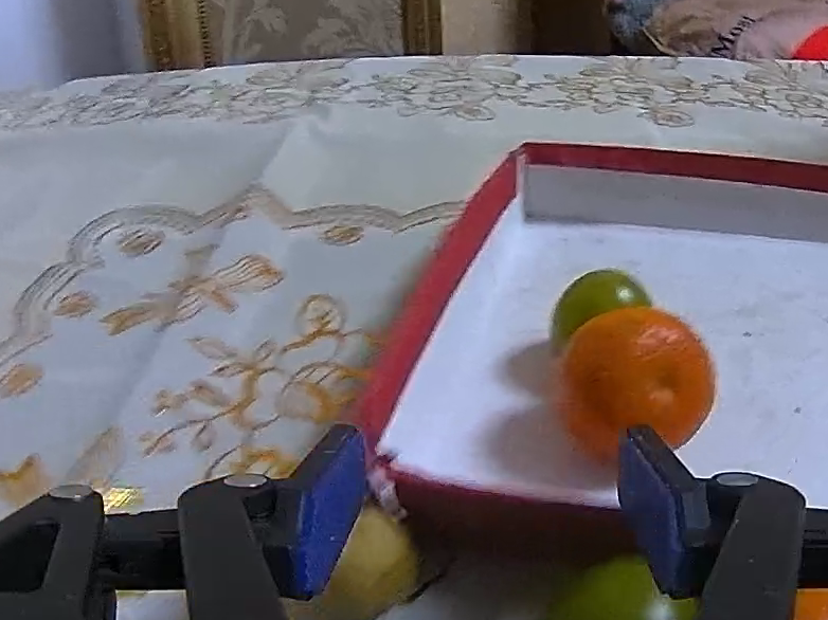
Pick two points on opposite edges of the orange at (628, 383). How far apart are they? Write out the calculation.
Actual size ≈ 4.4 cm
Endpoints: (558, 405), (709, 358)
Size in the image = sqrt((709 - 558)^2 + (405 - 358)^2) = 158 px
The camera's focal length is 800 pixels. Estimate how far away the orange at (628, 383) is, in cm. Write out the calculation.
Distance = focal length * actual size / size in the image = 800 * 4.4 / 158 = 22.3 cm
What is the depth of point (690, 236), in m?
0.332
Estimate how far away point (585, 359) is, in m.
0.209
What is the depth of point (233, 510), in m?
0.091
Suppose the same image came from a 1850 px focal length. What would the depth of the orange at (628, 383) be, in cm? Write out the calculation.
Distance = focal length * actual size / size in the image = 1850 * 4.4 / 158 = 51.5 cm
